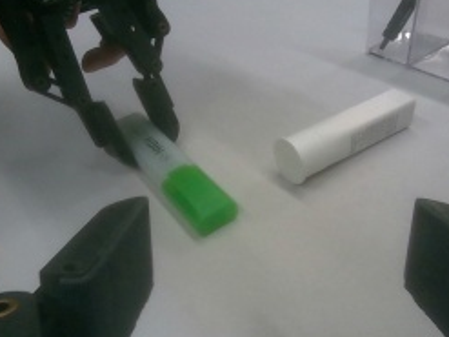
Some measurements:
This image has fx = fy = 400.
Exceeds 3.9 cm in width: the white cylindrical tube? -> No
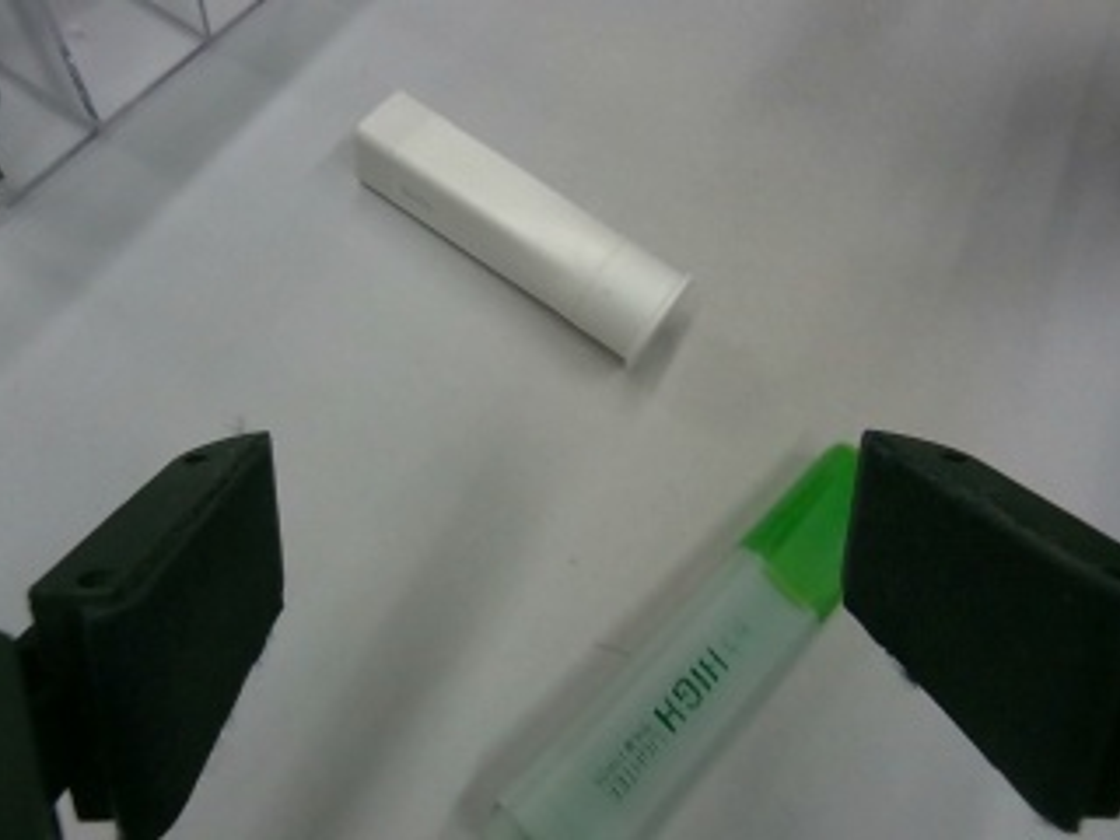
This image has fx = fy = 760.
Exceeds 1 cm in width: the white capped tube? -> Yes
